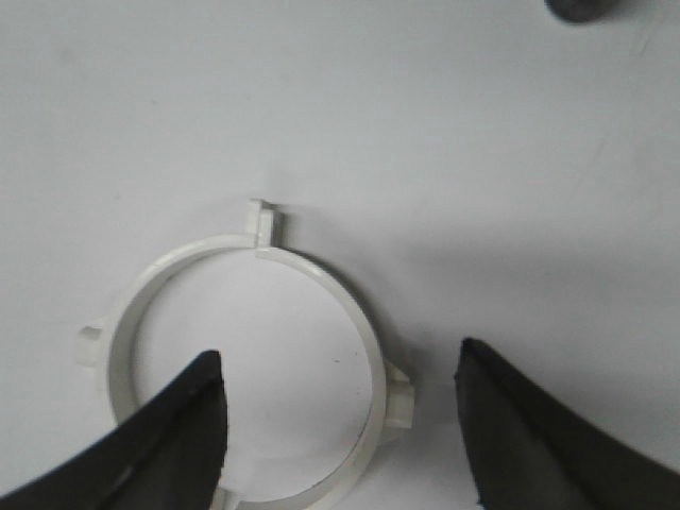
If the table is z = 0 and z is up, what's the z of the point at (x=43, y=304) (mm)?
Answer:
0
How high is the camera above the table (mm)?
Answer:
239
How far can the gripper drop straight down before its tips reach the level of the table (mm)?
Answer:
122
